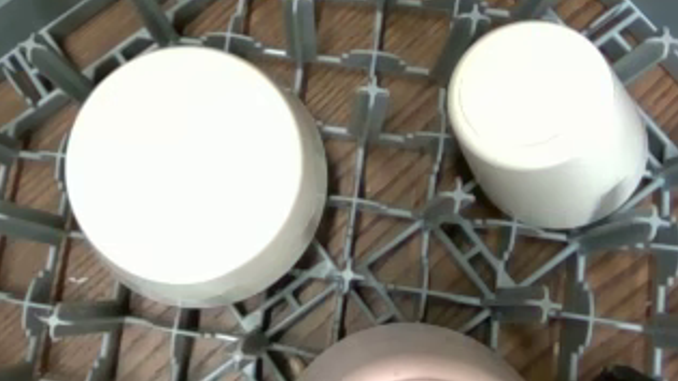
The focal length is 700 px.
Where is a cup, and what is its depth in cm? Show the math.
Location: (545, 119)
Edge pixels: (468, 163), (622, 86)
Apparent size = √((622 − 468)² + (163 − 86)²) = 172 px
True size ≈ 6.0 cm
Depth = focal length × true size ÷ apparent size = 700 × 6.0 ÷ 172 = 24.4 cm
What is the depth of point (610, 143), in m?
0.255
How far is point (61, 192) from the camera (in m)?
0.376
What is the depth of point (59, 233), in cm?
36.6
